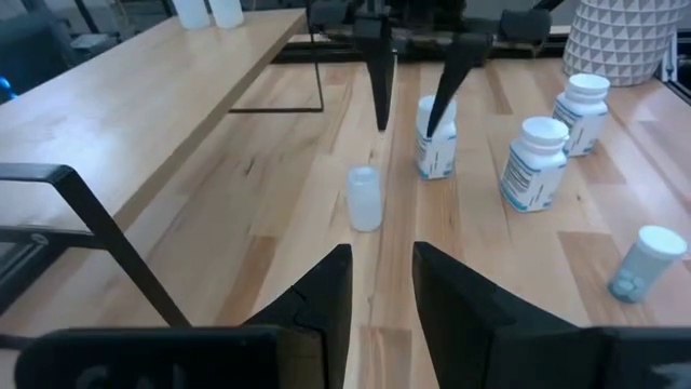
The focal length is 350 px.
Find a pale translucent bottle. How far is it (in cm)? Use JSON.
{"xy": [363, 198], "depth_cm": 31.1}
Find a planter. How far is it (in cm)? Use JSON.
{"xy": [622, 28], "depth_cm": 48.6}
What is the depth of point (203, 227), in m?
0.377
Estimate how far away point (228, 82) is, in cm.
28.6
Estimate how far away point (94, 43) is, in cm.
359.3
